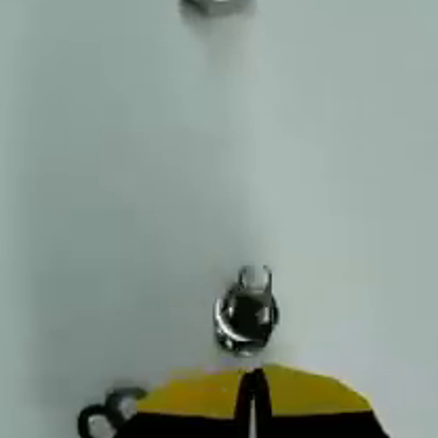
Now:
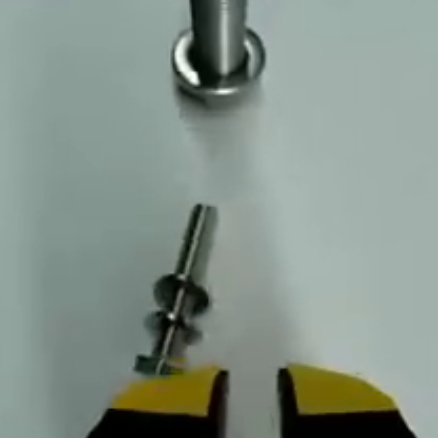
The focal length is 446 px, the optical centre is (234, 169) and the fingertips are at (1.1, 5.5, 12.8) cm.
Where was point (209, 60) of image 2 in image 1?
out of view
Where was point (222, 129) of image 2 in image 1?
[218, 32]
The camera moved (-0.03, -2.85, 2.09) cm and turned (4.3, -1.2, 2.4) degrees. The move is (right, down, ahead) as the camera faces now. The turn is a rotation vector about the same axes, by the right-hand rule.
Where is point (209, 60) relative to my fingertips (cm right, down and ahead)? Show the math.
In image 1: out of view, so can't triangulate
Estimated depth ≈ 16.0 cm
Right of the camera = (x - centre x) × depth / focal length = (209 - 234) × 16.0 / 446 = -0.9 cm
Down from the camera = (y - centre y) × depth / focal length = (60 - 169) × 16.0 / 446 = -3.9 cm
From the fingertips = (right, down, depth) - fingertips = (-0.9, -3.9, 16.0) - (1.1, 5.5, 12.8) = (-2.0, -9.4, 3.2) cm
Is that point where the fingertips would close? no
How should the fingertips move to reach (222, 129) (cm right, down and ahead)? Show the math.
In image 1: (218, 32)
Lens distortion: small
Without the rotation = (218, 32) rotated by (-4.3, 1.2, -2.4) degrees = (223, 69)
Shift in y = 69 - 129 = -60 px
Pixels from centre = 69 - 169 = -100 px
Depth = (focal length × move down - pixels from centre × move ahead) / shift = (446 × (-2.85) - (-100) × 2.09) / (-60) = (-1271.1 - (-209)) / (-60) = -1062.1 / (-60) = 17.7 cm
Right of the camera = (x - centre x) × depth / focal length = (222 - 234) × 17.7 / 446 = -0.5 cm
Down from the camera = (y - centre y) × depth / focal length = (129 - 169) × 17.7 / 446 = -1.6 cm
From the fingertips = (right, down, depth) - fingertips = (-0.5, -1.6, 17.7) - (1.1, 5.5, 12.8) = (-1.6, -7.1, 4.9) cm
Is that point where the fingertips would close? no
